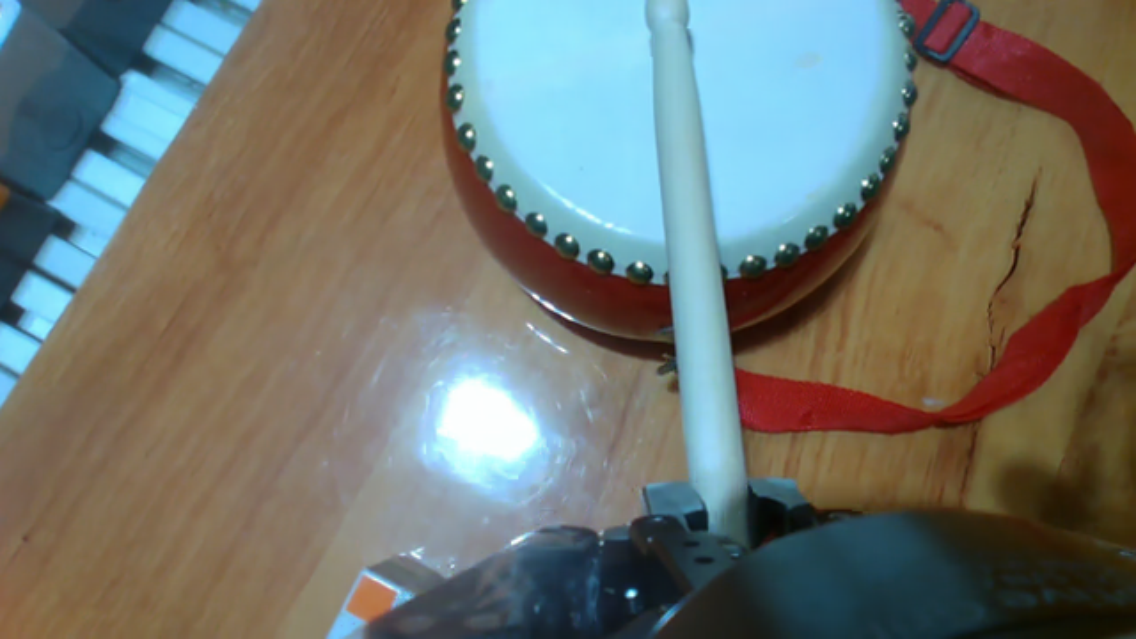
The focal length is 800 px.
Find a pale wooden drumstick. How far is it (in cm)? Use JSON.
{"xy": [707, 389], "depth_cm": 18.8}
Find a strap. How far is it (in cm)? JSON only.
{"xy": [1003, 63], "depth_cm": 38.2}
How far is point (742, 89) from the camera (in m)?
0.271
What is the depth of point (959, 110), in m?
0.391
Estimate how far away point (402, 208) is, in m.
0.386
